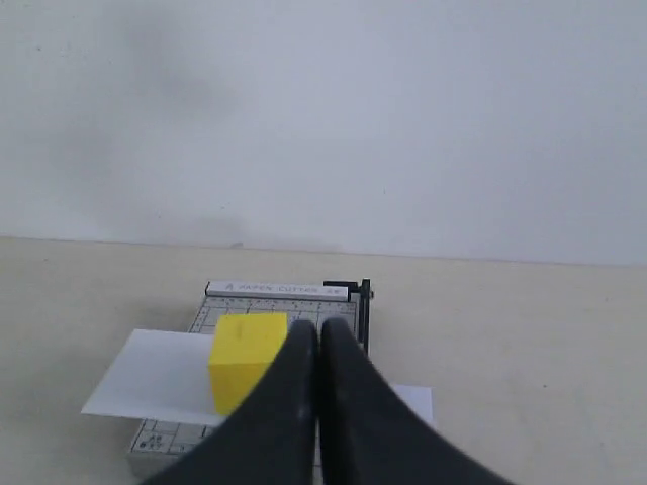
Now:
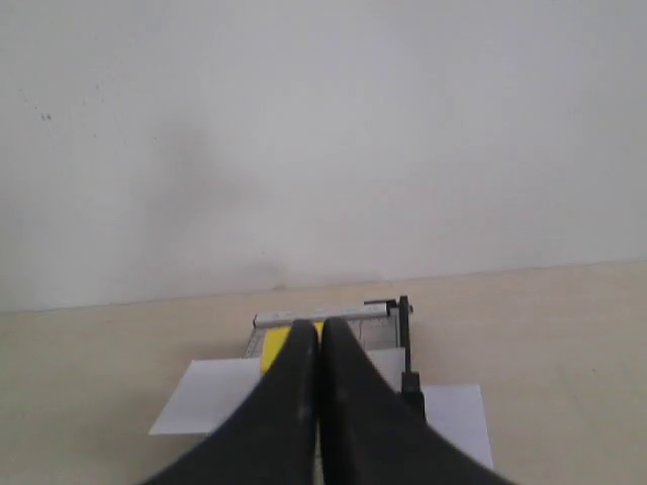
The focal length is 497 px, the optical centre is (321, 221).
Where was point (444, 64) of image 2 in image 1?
[447, 38]
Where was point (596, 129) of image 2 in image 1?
[589, 134]
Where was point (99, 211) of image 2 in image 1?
[40, 140]
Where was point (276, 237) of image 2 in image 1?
[238, 196]
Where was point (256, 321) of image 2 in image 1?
[208, 290]
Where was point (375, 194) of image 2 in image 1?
[350, 166]
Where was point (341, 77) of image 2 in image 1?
[332, 33]
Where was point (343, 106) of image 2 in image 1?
[329, 67]
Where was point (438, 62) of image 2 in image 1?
[441, 35]
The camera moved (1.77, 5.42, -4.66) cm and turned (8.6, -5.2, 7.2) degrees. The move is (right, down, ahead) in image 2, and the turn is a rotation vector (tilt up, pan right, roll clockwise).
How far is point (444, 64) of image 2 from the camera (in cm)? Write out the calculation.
Same point in image 1: (447, 38)
Lens distortion: small
With the camera's turn undone = (447, 38) rotated by (-8.6, 5.2, -7.2) degrees = (470, 99)
Shift in y = 99 - 64 = 35 px
Pixels from centre = 99 - 221 = -122 px
Depth = (focal length * move down - pixels from centre * move ahead) / shift = (497 * 5.42 - (-122) * (-4.66)) / 35 = (2693.74 - 568.52) / 35 = 2125.22 / 35 = 60.7 cm
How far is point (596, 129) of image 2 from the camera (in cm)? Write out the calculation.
Same point in image 1: (589, 134)
Lens distortion: small
With the camera's turn undone = (589, 134) rotated by (-8.6, 5.2, -7.2) degrees = (635, 170)
Shift in y = 170 - 129 = 41 px
Pixels from centre = 170 - 221 = -51 px
Depth = (focal length * move down - pixels from centre * move ahead) / shift = (497 * 5.42 - (-51) * (-4.66)) / 41 = (2693.74 - 237.66) / 41 = 2456.08 / 41 = 59.9 cm
